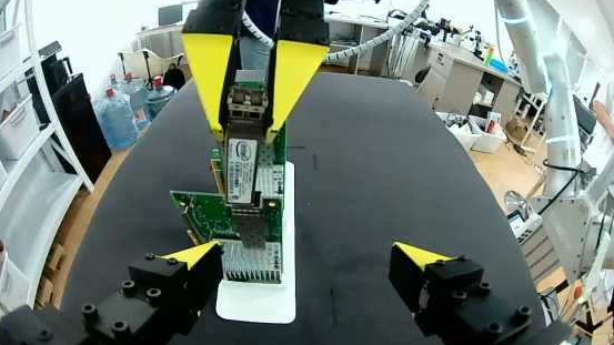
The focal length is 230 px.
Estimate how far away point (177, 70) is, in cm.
178.1
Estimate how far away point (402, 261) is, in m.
0.09
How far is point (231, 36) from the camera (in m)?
0.10
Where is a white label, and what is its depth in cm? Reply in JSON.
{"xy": [241, 150], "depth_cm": 9.9}
